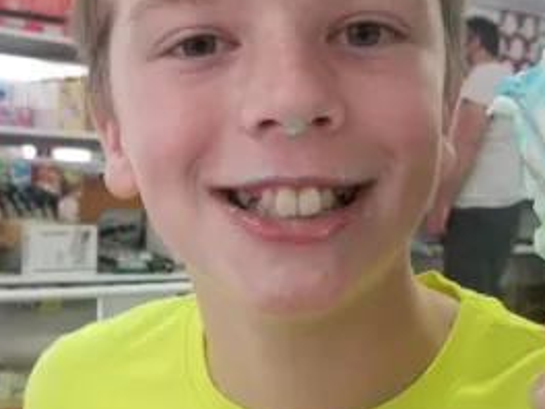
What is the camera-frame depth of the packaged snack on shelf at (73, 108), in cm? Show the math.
Edge pixels: (68, 77), (80, 132)
True size across the line of sight ≈ 26.8 cm
Size in pixels = √((80 - 68)² + (132 - 77)²) = 56 px
Focal length ≈ 1140 px
Depth = focal length · true size / size in pixels = 1140 · 26.8 / 56 = 545.6 cm
